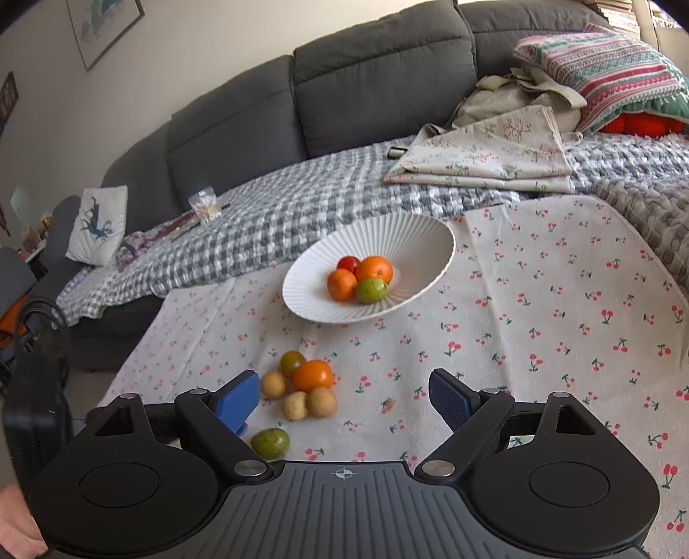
**Are the camera and the spot at (414,108) separated by more than 1000 mm? (Y/N)**
N

**What's the distance from my viewpoint to the spot at (592,219)?**
Maybe 301 mm.

**Tell me if the spot at (308,215) is beyond 1200 mm from the camera. (Y/N)**
N

